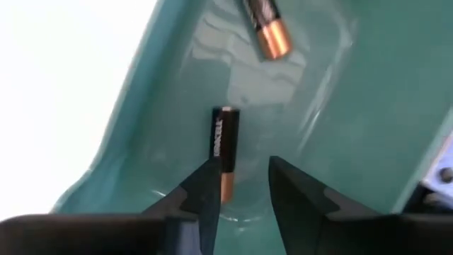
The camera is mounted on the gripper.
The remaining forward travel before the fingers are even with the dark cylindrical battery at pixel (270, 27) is 2.3 cm.
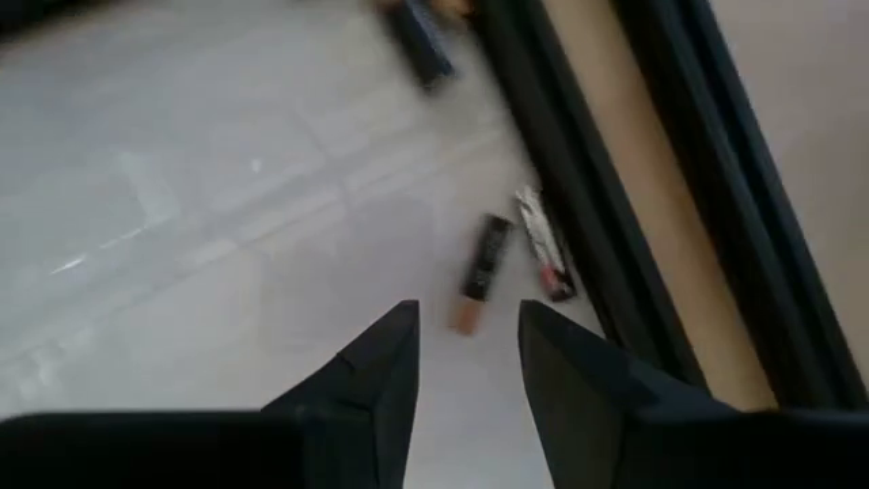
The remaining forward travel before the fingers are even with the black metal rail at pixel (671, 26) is 7.4 cm.
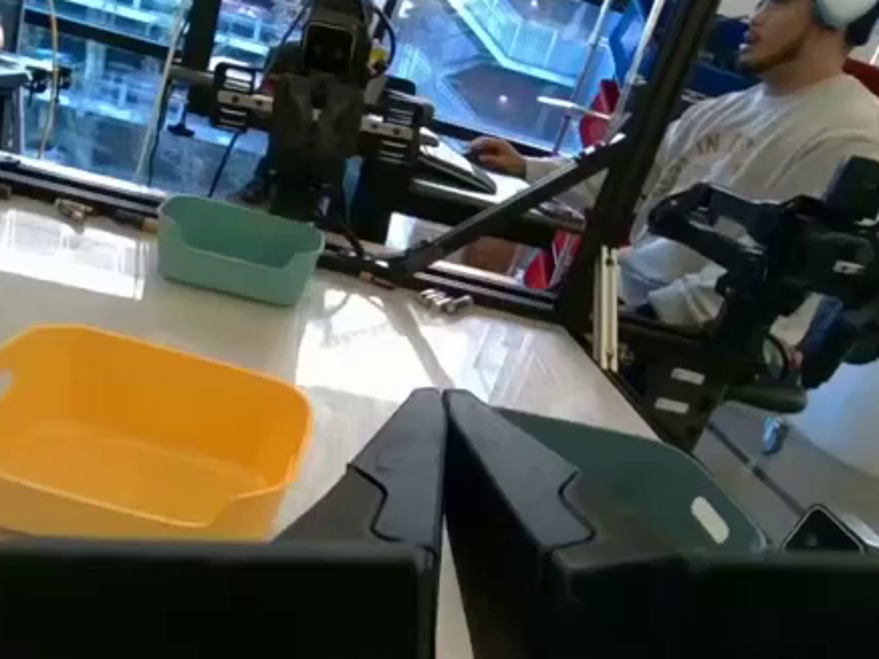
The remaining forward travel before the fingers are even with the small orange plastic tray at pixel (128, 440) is 21.5 cm.
